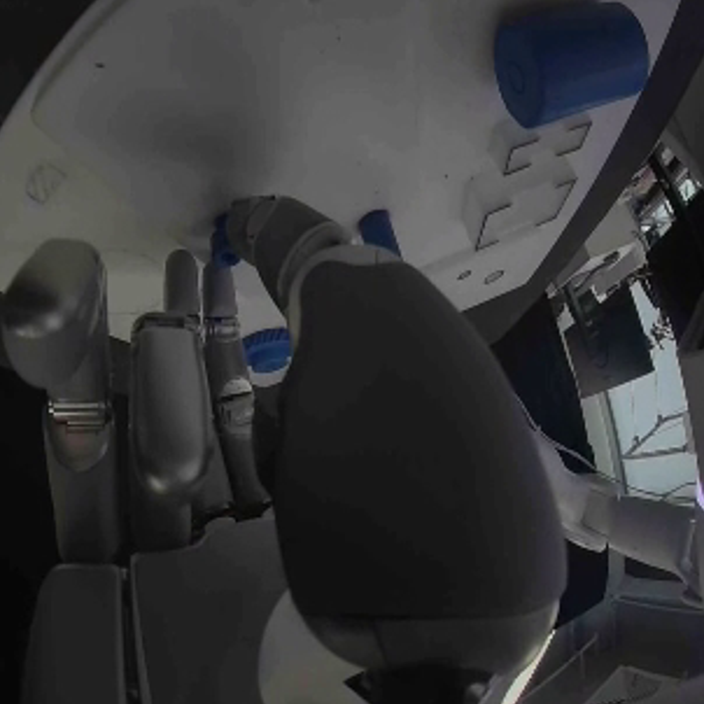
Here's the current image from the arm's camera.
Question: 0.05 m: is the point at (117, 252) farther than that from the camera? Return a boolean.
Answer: true

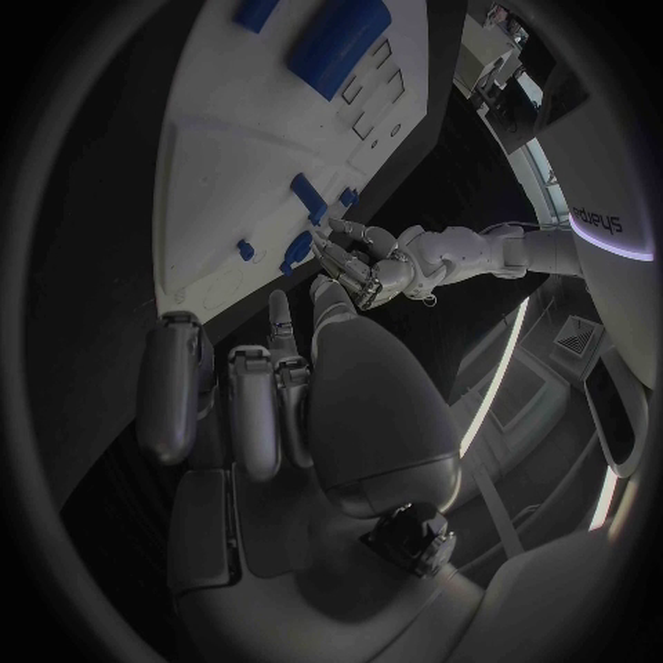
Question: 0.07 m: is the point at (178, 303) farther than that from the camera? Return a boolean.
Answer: true

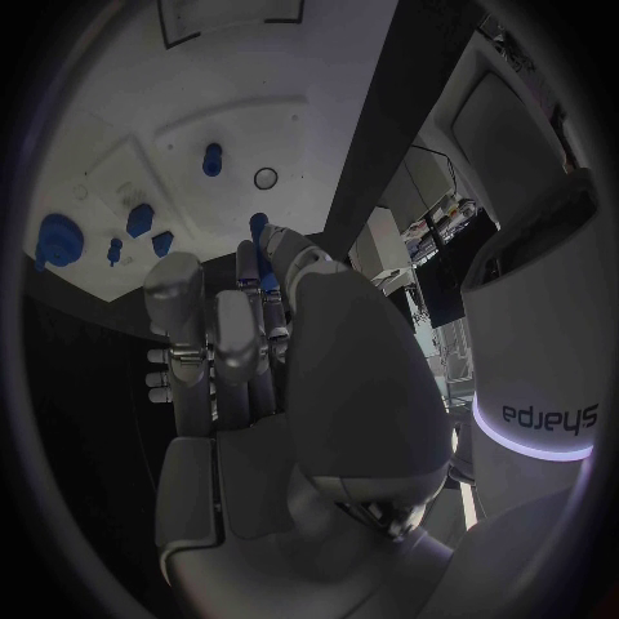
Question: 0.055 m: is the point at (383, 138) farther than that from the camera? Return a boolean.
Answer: true

